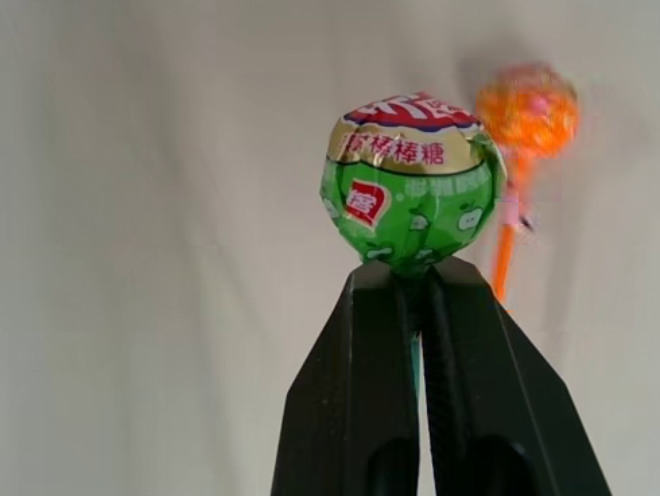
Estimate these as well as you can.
The real width of the green lollipop is roughly 0.029 meters.
The distance from the camera to the green lollipop is 0.078 meters.
